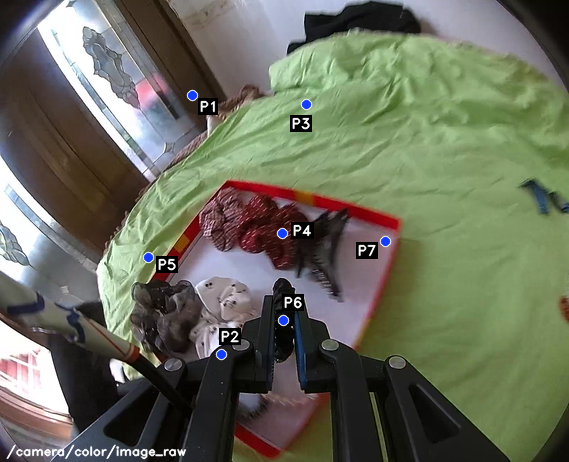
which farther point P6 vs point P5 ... Point P5.
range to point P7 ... 22 cm.
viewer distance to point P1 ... 82 cm.
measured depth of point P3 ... 39 cm.
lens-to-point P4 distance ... 24 cm.
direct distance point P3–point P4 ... 33 cm.
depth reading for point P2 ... 7 cm.
